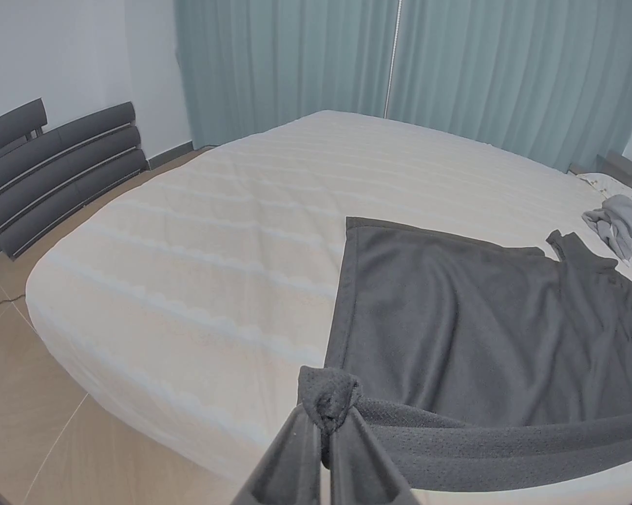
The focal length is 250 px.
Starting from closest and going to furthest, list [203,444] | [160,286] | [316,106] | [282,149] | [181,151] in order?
1. [203,444]
2. [160,286]
3. [282,149]
4. [316,106]
5. [181,151]

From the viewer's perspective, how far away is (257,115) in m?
1.72

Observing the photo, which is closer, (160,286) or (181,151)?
(160,286)

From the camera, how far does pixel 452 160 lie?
703 millimetres

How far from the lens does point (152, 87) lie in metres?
1.53

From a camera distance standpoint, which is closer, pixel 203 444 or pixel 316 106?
pixel 203 444

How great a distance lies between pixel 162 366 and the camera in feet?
0.62

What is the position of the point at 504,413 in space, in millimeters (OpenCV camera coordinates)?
(150, 125, 144)

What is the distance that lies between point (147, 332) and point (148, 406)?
0.237 feet

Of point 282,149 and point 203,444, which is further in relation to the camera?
point 282,149

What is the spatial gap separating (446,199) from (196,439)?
0.53 metres

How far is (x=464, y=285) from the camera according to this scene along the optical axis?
26.6 cm

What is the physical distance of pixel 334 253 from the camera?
1.013ft

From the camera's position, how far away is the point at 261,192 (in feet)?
1.42

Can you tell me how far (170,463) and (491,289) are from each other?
2.272ft

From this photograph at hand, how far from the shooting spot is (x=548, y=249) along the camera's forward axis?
35.1cm

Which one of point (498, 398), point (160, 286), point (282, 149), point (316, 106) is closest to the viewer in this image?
point (498, 398)

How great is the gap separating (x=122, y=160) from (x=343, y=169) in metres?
1.79

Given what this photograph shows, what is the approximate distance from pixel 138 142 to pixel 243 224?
6.235ft

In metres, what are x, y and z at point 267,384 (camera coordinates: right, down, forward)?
(-0.039, 0.104, 0.181)

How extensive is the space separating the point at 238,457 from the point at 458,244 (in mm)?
356

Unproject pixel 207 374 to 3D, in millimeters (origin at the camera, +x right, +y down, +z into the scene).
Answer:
(-91, 99, 186)

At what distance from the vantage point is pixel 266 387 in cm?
17.9
